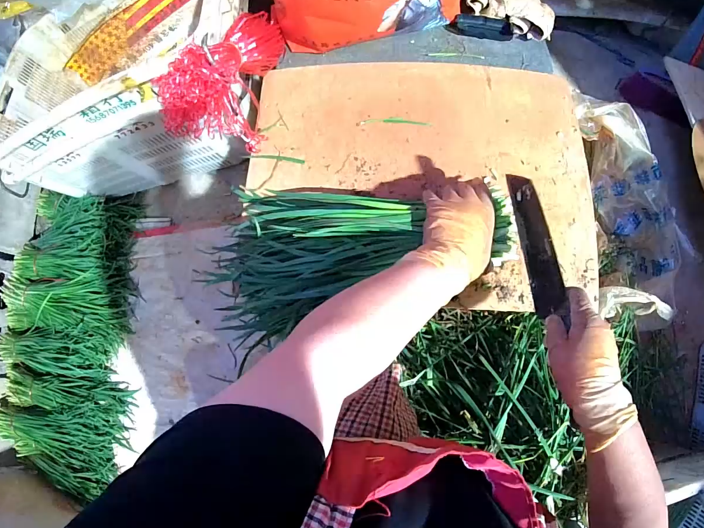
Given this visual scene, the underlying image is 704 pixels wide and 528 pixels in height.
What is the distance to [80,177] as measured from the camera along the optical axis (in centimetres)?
67.6

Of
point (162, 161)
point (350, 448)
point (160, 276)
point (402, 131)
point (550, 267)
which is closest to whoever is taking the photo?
point (350, 448)

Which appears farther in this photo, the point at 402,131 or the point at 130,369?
the point at 130,369

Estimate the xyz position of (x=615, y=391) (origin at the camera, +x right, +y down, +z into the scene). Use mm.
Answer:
(228, 104, 232)

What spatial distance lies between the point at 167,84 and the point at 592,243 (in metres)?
0.65

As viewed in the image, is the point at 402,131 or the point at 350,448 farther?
the point at 402,131

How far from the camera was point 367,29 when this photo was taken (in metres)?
0.52

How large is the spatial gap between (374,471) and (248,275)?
316 millimetres

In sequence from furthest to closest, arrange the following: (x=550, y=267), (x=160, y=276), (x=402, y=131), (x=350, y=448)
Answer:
(x=160, y=276) > (x=402, y=131) > (x=550, y=267) > (x=350, y=448)

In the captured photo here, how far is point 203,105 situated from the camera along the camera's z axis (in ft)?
1.41

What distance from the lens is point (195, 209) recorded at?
32.64 inches

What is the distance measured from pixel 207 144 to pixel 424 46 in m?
0.49

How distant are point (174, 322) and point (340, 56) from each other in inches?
27.63

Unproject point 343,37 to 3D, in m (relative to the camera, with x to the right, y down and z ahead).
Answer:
(-0.006, -0.399, 0.543)

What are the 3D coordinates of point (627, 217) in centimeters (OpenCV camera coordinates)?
(61.9, -10.4, 62.1)

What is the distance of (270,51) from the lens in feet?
1.61

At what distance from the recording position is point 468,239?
0.37 metres

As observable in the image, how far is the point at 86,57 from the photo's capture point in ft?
2.22

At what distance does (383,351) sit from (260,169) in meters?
0.39

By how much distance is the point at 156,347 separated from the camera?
78.1 centimetres

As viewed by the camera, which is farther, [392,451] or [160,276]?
[160,276]

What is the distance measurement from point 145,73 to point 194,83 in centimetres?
9.7

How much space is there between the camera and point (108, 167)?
68.4cm
